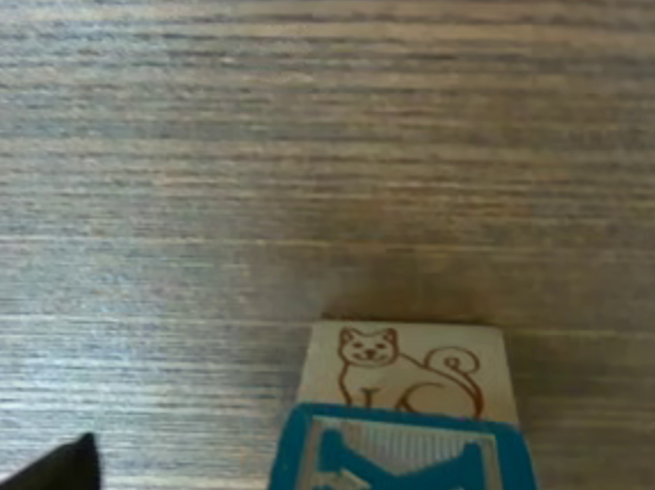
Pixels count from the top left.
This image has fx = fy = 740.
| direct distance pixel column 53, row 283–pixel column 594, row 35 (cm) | 10 |
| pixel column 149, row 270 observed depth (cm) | 13 |
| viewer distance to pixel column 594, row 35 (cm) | 10 |
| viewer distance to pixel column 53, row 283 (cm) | 13 |
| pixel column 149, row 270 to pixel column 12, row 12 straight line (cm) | 4 |
